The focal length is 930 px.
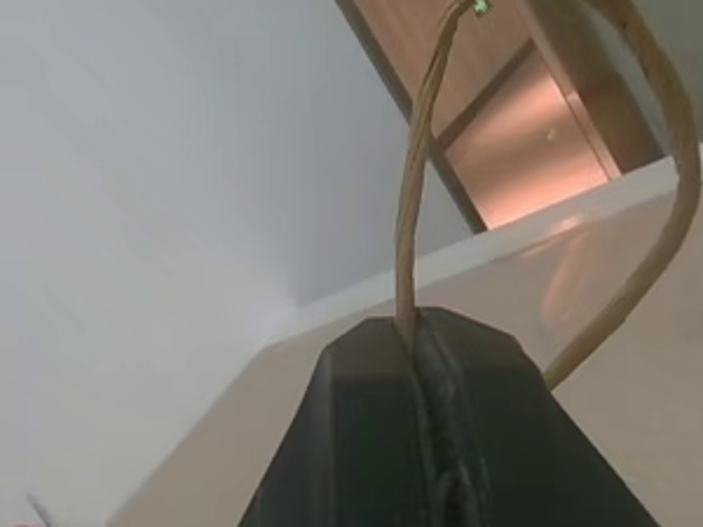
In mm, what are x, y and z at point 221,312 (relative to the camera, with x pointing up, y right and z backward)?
(-50, -131, -926)

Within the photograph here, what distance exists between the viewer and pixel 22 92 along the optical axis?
2.756 feet

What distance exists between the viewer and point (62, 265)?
0.809 m

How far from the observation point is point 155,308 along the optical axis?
2.844 feet

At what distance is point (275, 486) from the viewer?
0.241ft

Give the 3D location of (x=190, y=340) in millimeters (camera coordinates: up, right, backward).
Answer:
(-74, -154, -885)

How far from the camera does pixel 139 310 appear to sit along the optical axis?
85.2 cm

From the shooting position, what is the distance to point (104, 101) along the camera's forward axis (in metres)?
0.904

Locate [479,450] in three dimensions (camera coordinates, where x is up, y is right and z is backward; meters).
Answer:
(-0.014, 0.009, -0.068)

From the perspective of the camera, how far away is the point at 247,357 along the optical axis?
93.2 centimetres

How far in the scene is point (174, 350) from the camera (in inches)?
34.09

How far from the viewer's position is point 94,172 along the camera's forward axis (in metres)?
0.867
